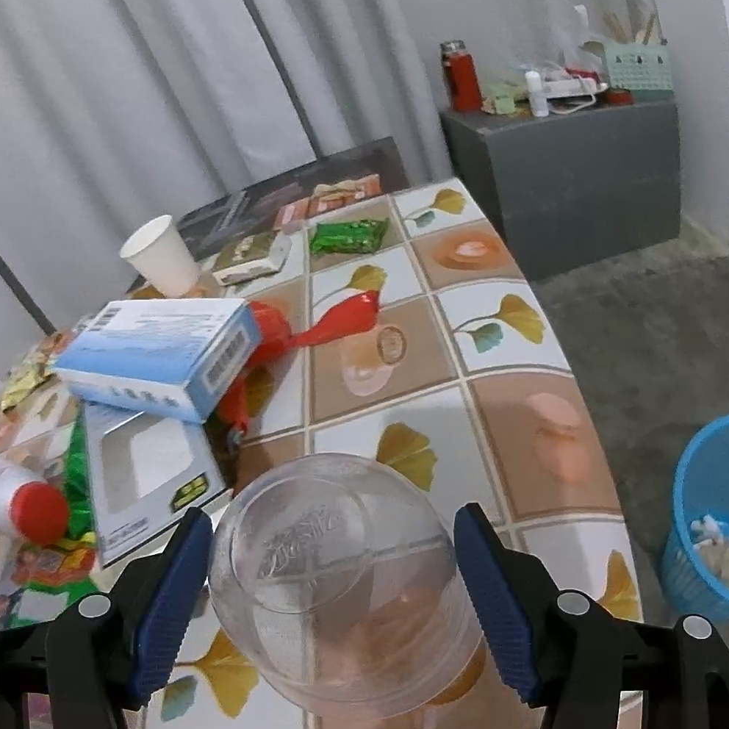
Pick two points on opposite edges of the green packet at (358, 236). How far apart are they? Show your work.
True span ≈ 7.3 cm
Edges: (309, 240), (385, 235)
Span in pixels = √((385 - 309)² + (240 - 235)²) = 76 px
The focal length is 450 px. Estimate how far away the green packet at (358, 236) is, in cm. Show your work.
Distance = focal length × true span / span in pixels = 450 × 7.3 / 76 = 43.2 cm
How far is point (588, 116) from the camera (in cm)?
70.6
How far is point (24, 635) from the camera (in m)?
0.063
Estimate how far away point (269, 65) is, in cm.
78.3
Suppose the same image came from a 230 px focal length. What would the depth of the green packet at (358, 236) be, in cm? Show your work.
Distance = focal length × true span / span in pixels = 230 × 7.3 / 76 = 22.1 cm
